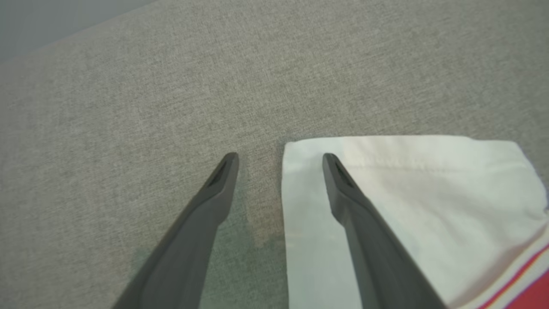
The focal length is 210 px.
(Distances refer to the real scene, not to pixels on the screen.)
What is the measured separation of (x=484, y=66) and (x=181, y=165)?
0.189 metres

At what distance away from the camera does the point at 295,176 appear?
0.111 meters

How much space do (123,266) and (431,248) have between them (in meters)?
0.159

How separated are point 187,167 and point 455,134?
0.149 m

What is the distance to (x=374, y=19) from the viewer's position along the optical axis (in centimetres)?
13.1

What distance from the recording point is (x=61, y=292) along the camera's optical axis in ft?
0.345

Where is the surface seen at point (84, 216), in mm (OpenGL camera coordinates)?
(-106, -38, -111)

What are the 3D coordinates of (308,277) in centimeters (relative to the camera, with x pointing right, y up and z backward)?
(1.7, -6.5, -10.4)

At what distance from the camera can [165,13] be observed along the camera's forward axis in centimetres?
14.5

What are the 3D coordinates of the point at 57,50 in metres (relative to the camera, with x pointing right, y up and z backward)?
(-0.159, 0.071, -0.144)

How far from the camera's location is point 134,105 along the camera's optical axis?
0.124 m

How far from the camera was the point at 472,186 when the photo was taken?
0.105 meters

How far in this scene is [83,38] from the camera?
5.71 inches

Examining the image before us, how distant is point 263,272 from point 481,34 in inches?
7.66

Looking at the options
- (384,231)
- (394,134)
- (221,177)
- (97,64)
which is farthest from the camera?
(97,64)

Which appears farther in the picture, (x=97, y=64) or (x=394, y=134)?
(x=97, y=64)

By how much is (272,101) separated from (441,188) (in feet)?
0.331

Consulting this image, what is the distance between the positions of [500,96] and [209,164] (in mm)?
174

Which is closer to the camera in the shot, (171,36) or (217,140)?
(217,140)

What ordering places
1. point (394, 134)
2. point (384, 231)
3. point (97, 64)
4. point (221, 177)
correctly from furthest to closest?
point (97, 64) → point (394, 134) → point (221, 177) → point (384, 231)

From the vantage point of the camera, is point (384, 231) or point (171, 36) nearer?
point (384, 231)

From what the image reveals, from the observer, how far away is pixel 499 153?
0.359 feet

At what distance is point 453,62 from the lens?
122 mm
